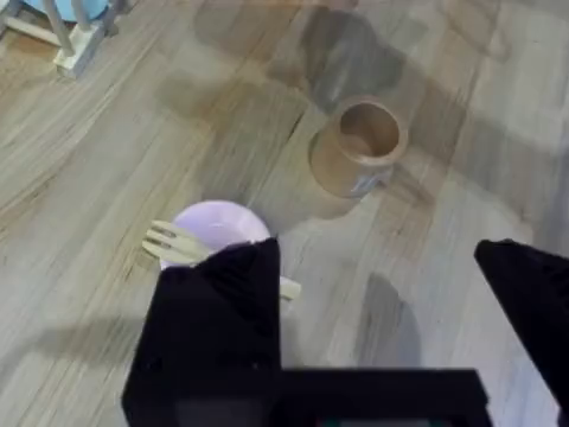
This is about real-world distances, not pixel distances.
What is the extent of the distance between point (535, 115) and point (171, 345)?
41.6cm

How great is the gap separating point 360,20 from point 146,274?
0.307 meters

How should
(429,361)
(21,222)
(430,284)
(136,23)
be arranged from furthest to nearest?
(136,23)
(430,284)
(429,361)
(21,222)

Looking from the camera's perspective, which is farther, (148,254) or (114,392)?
(148,254)

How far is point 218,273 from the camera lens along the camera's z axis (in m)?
0.171

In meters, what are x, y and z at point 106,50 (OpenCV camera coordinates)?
(-0.146, -0.133, 0.353)

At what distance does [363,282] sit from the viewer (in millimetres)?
327

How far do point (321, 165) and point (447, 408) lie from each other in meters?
0.239

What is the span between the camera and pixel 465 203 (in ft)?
1.210

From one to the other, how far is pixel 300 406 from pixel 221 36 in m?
0.340

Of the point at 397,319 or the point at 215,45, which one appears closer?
the point at 397,319

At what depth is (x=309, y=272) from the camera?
1.057 ft

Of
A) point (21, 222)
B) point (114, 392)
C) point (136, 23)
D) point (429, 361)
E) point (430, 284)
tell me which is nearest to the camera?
point (114, 392)

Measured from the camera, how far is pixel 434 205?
1.188 ft

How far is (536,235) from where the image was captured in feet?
1.218

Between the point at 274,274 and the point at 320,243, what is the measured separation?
0.162 metres

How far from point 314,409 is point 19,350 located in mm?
234

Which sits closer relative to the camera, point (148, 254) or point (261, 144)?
point (148, 254)

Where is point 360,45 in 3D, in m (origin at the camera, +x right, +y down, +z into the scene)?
(0.072, -0.157, 0.406)

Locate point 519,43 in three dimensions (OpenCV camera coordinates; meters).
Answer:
(0.242, -0.175, 0.447)

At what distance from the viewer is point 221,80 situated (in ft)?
1.196

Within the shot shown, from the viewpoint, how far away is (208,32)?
379 millimetres

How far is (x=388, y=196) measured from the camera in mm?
357
